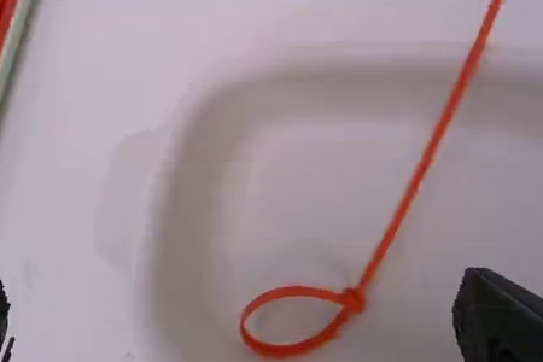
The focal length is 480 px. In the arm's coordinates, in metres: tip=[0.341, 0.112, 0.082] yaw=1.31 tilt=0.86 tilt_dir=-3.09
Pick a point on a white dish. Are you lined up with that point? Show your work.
White dish: pixel (205, 134)
Where the gripper would land, going straight down: (328, 301)
Gap right in the picture ~ -0.045 m
Gap up in the picture ~ 0.071 m
Picture right, in the arm's axes = (cos(yaw), sin(yaw)) = (cos(1.31), sin(1.31)) = (0.258, 0.966)
Picture up, in the arm's axes = (-sin(yaw), cos(yaw)) = (-0.966, 0.258)
Move = gap right * picture right + gap up * picture up = -0.045 * (0.258, 0.966) + 0.071 * (-0.966, 0.258) = (-0.080, -0.025) m
Target = tip + move = (0.341, 0.112) + (-0.080, -0.025) = (0.261, 0.087) m
Length of the move = sqrt((-0.080)**2 + (-0.025)**2) = 0.084 m
Lined up (within 0.02 m)? 0.084 >= 0.02, so no
